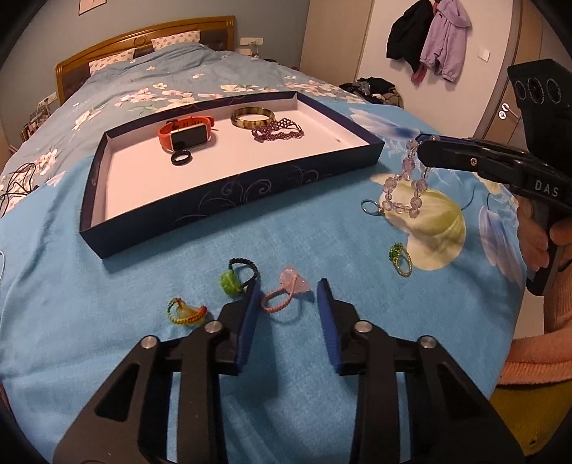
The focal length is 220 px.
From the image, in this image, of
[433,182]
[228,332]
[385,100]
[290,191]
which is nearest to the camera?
[228,332]

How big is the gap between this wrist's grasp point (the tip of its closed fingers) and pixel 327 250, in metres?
0.04

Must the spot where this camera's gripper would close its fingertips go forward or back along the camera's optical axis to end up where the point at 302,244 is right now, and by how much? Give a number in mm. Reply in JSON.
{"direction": "forward", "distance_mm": 26}

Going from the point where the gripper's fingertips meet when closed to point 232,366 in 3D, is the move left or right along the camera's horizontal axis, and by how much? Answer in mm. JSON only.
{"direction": "left", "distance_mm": 19}

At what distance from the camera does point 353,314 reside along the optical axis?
0.293 ft

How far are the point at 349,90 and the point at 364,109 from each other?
4.647 ft

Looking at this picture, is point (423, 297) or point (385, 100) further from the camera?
point (385, 100)

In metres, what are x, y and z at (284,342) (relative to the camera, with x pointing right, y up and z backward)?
(-0.002, -0.062, -0.111)

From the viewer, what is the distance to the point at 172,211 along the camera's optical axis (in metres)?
0.14

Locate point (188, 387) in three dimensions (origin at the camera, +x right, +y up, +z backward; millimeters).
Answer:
(-29, -46, -47)

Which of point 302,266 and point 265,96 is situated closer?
point 302,266

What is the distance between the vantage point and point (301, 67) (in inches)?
83.78

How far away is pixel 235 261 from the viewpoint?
138mm

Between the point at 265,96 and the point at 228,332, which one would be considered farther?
the point at 265,96

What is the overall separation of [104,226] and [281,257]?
12.4 centimetres

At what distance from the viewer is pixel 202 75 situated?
829 mm

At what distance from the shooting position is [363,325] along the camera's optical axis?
0.08m

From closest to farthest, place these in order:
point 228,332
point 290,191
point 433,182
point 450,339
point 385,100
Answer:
point 228,332, point 450,339, point 290,191, point 433,182, point 385,100

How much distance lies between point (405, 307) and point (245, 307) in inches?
4.34

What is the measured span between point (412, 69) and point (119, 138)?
1724 mm

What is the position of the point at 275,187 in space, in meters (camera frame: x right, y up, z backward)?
(-0.011, 0.035, -0.179)

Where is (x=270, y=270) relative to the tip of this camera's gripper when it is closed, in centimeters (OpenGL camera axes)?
(-1.2, 0.9, -0.9)

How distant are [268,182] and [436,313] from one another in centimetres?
16.6

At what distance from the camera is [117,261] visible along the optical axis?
0.406 feet

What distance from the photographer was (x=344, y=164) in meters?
0.21

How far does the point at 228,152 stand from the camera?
0.22m

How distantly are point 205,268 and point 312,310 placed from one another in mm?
73
